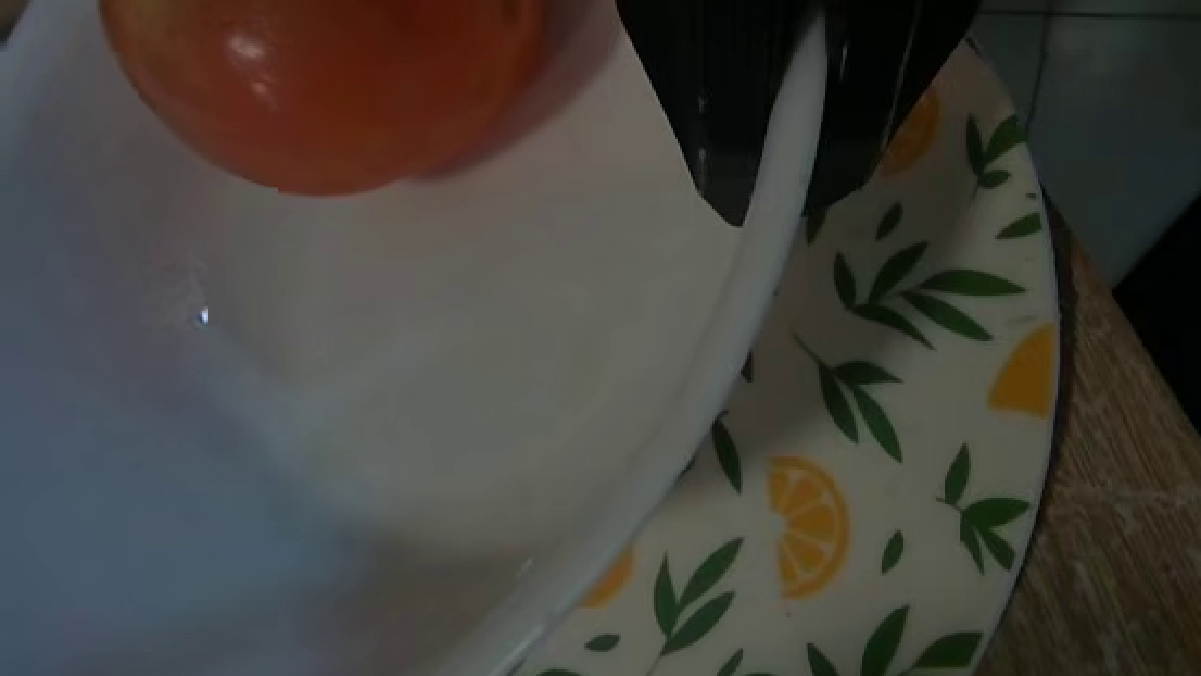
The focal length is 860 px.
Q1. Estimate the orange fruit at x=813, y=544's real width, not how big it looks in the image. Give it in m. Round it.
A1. 0.01 meters

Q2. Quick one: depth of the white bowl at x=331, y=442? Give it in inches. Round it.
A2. 6 inches

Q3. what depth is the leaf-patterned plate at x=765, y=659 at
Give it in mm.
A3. 132 millimeters

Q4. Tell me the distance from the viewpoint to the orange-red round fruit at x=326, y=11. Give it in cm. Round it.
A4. 12 centimeters

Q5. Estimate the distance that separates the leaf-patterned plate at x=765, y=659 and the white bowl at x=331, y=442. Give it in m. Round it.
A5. 0.08 meters

